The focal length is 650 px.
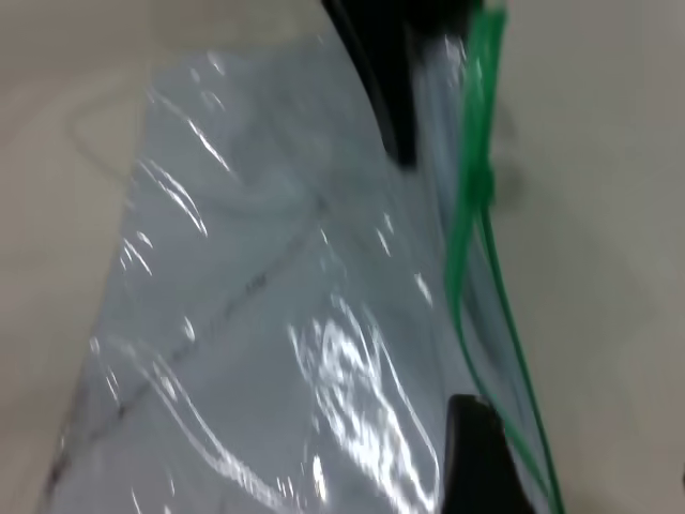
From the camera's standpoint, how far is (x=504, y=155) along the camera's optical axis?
35.7 centimetres

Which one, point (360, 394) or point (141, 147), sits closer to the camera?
point (360, 394)

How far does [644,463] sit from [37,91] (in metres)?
0.37

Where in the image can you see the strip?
[471,214]

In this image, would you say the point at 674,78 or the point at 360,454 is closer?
the point at 360,454

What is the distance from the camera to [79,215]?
345mm

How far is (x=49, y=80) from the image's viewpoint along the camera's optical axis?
0.38m

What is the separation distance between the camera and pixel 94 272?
327mm

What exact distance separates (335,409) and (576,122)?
211 mm

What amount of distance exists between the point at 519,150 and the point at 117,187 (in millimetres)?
217

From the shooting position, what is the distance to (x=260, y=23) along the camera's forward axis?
1.291ft

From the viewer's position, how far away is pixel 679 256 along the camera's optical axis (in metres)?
0.34

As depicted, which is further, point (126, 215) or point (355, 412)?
point (126, 215)

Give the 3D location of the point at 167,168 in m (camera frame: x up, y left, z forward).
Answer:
(0.050, 0.089, 0.344)

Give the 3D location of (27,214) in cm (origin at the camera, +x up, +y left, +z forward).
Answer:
(2.5, 16.4, 34.8)

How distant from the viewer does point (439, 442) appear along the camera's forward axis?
28.3 centimetres

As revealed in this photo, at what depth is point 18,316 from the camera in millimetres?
328

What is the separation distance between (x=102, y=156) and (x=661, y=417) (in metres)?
0.31
